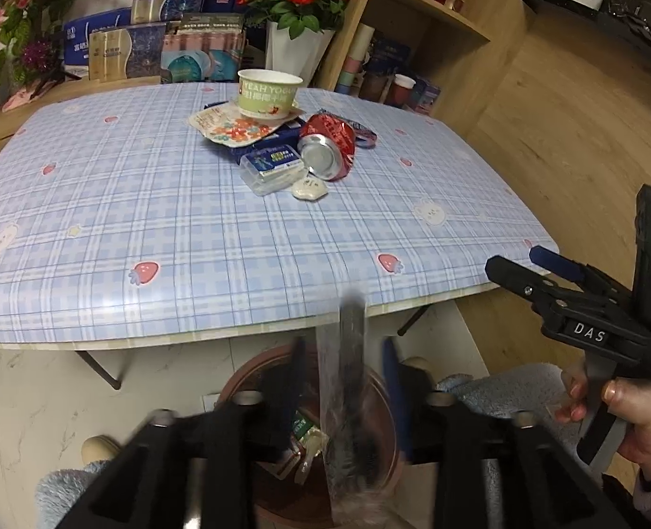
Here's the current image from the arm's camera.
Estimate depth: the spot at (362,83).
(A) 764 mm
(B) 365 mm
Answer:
(A)
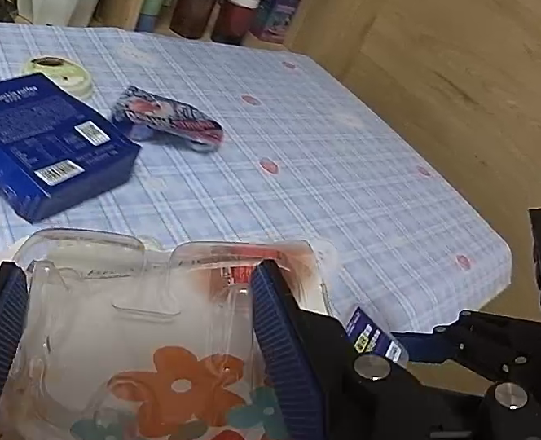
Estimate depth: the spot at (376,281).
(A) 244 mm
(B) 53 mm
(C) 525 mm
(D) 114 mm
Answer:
(C)
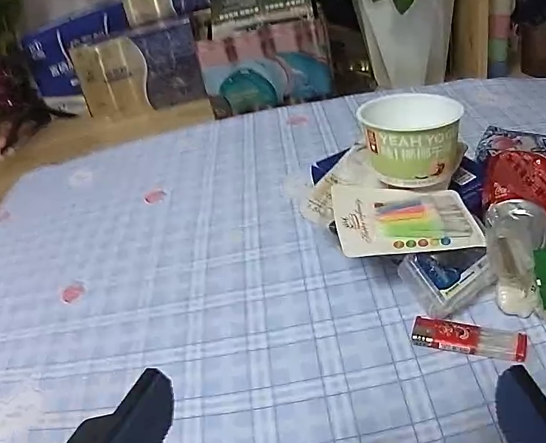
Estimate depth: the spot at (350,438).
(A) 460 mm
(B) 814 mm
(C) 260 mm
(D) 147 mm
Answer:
(C)
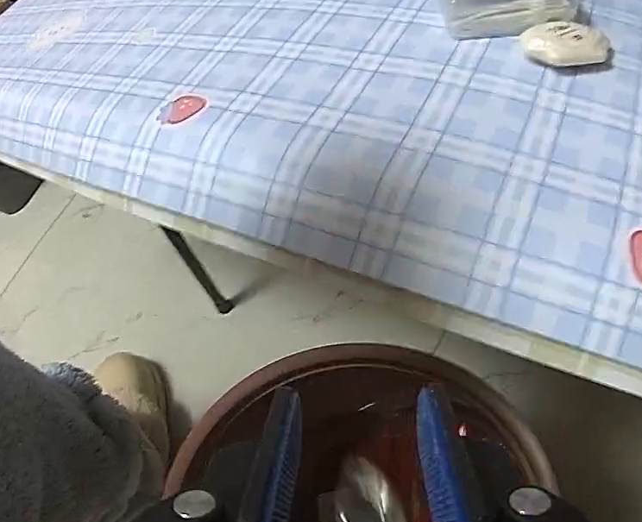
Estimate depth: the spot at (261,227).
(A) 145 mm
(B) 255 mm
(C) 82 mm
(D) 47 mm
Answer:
(B)
